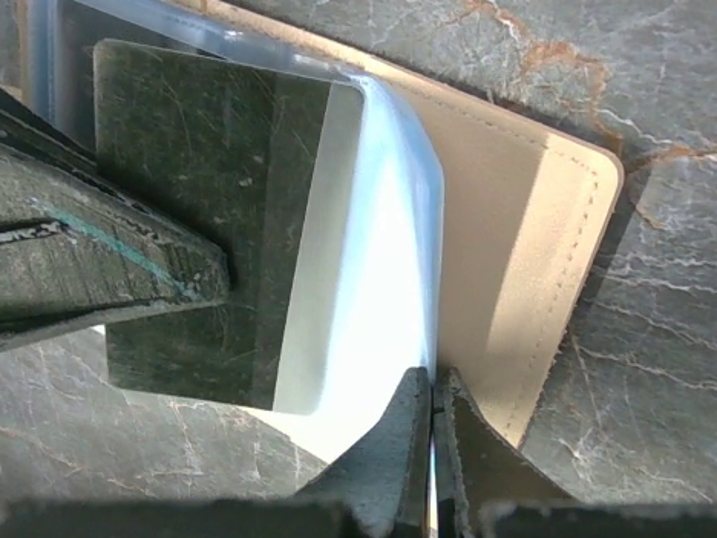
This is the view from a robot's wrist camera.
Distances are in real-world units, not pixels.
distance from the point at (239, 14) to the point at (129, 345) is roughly 84mm
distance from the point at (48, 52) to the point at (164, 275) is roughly 85mm
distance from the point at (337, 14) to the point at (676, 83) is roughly 70mm
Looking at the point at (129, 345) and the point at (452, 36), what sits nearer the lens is the point at (452, 36).
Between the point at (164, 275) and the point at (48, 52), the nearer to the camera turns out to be the point at (164, 275).
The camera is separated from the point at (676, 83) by 109mm.
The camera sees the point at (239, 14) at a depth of 156mm.
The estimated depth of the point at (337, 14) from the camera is 143mm.
